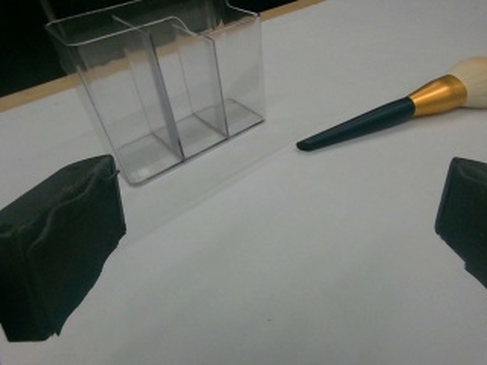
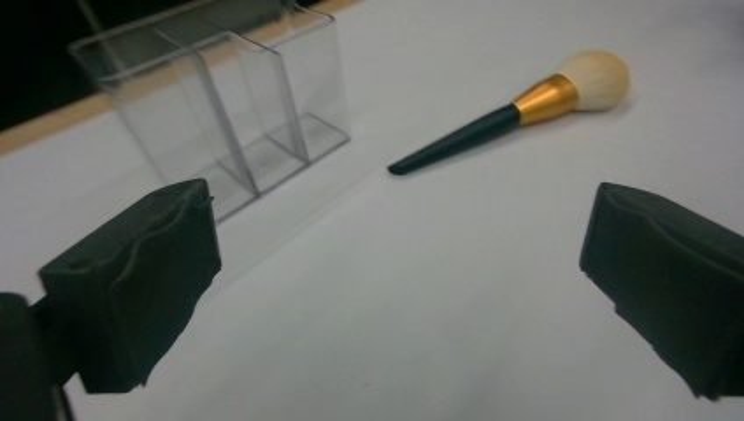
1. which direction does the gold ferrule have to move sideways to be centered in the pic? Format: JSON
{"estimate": "left"}
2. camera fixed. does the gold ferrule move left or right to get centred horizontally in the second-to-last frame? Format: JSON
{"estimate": "left"}
